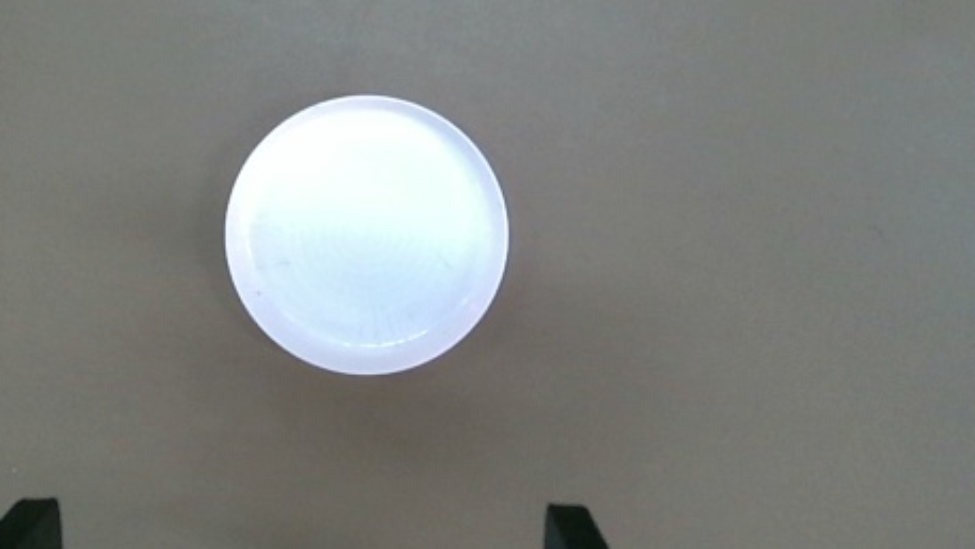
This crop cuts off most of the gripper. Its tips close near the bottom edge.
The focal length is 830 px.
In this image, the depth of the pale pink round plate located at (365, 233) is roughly 0.545 m.
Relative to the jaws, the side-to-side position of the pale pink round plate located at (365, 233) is 0.014 m right.
